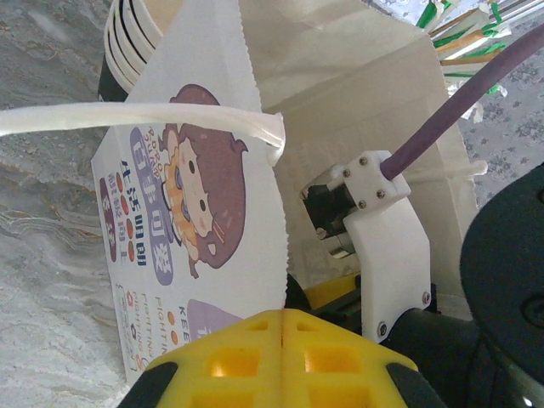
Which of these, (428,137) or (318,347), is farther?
(428,137)

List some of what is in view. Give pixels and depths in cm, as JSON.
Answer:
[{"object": "paper bag", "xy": [340, 127], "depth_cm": 23.3}]

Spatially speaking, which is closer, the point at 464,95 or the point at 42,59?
the point at 464,95

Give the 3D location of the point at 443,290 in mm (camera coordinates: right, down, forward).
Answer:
(99, 51, 197)

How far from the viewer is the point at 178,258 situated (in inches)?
6.54

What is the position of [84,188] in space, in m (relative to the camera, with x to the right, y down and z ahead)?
(-0.176, -0.015, 0.304)

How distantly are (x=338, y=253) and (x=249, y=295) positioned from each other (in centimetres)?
4.7

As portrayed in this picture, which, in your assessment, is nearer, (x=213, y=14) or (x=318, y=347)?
(x=318, y=347)

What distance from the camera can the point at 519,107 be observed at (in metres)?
0.651

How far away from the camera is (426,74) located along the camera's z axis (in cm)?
18.7

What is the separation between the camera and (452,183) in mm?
189

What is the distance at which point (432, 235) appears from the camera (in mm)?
199

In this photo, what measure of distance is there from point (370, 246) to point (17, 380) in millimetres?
296

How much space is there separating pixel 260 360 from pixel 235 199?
62 mm

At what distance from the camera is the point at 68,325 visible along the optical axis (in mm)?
283

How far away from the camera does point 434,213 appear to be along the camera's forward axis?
197mm

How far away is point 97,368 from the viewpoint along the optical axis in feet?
0.955

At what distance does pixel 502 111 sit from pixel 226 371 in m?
0.801
